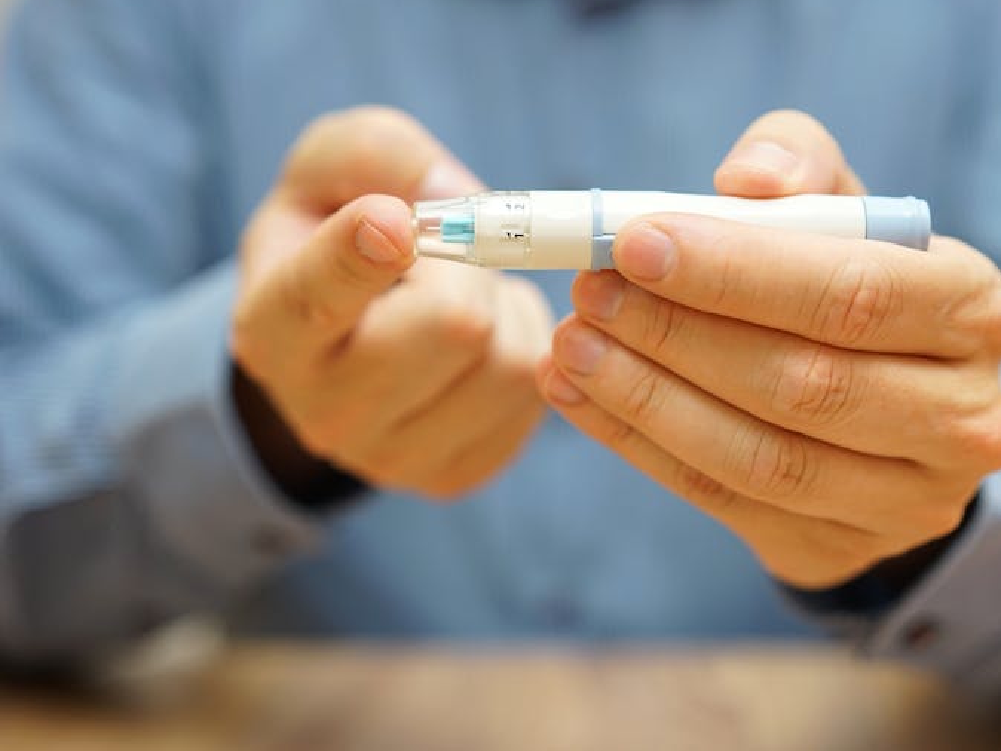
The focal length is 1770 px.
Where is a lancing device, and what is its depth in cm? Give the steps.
Position in the image: (605, 212)
Edge pixels: (418, 230), (930, 217)
Size in pixels = √((930 - 418)² + (230 - 217)²) = 512 px
Physical size ≈ 10.3 cm
Depth = focal length × physical size / size in pixels = 1770 × 10.3 / 512 = 35.6 cm
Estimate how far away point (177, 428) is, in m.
0.502
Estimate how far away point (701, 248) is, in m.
0.346
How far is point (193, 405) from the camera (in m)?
0.494
